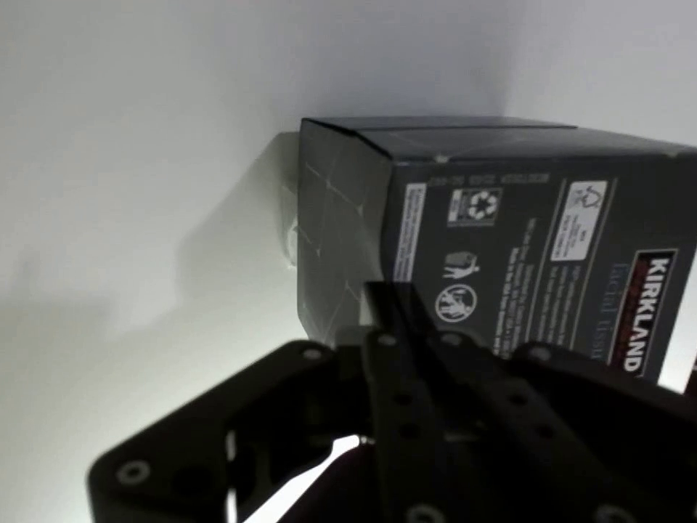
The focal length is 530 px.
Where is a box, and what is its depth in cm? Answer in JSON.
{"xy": [523, 219], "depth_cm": 17.0}
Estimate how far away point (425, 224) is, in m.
0.17
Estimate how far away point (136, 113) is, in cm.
28.8
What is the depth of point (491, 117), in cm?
27.9
